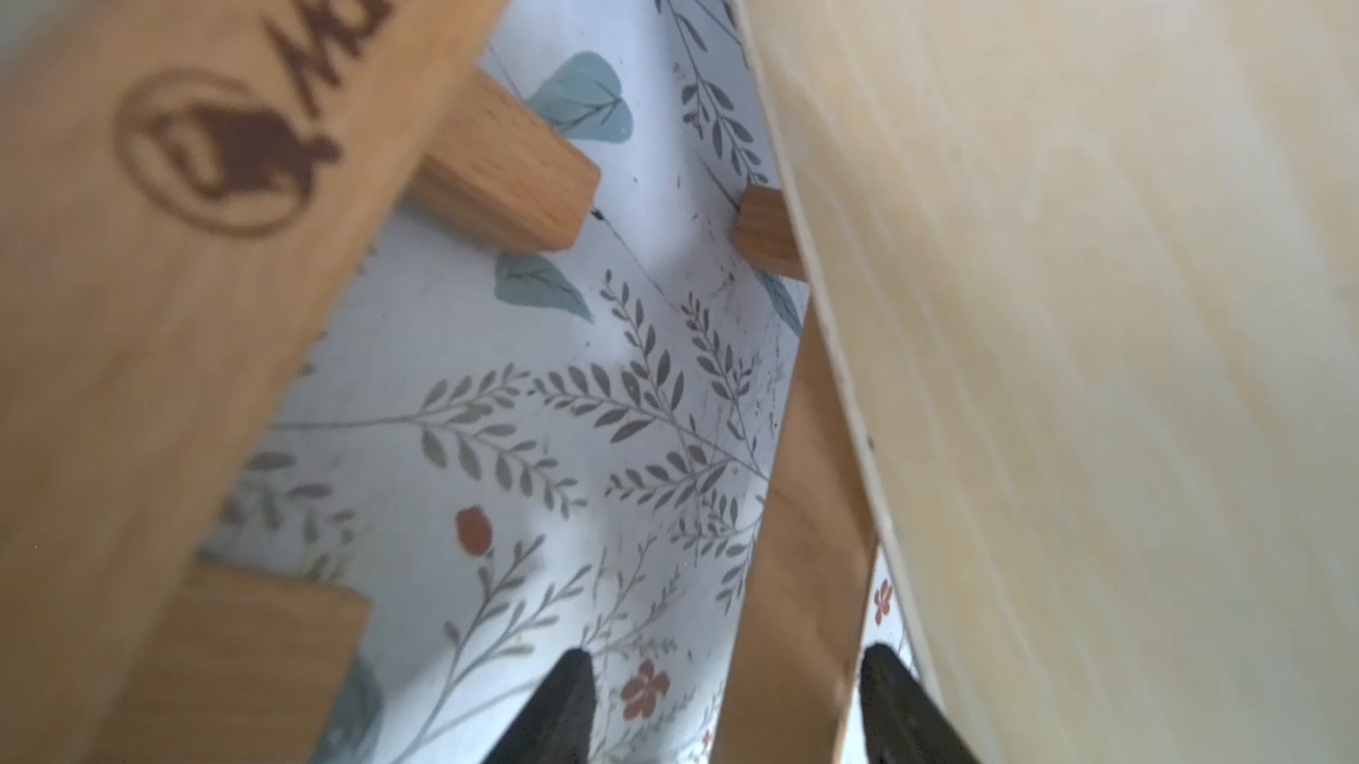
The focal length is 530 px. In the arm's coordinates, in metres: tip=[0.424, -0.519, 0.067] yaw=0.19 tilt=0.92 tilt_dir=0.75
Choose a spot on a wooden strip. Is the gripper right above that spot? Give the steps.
Wooden strip: at (199, 135)
Where the gripper would land: (722, 672)
Error right in the picture: about -0.064 m
Error up in the picture: about 0.073 m
Picture right, in the arm's axes = (cos(yaw), sin(yaw)) = (cos(0.19), sin(0.19)) = (0.982, 0.189)
Picture up, in the arm's axes = (-sin(yaw), cos(yaw)) = (-0.189, 0.982)
Move = error right * picture right + error up * picture up = -0.064 * (0.982, 0.189) + 0.073 * (-0.189, 0.982) = (-0.077, 0.060) m
New position = tip + move = (0.424, -0.519) + (-0.077, 0.060) = (0.347, -0.459) m
Distance to move = sqrt((-0.077)^2 + 0.060^2) = 0.098 m
Lined up (within 0.02 m)? 0.098 >= 0.02, so no
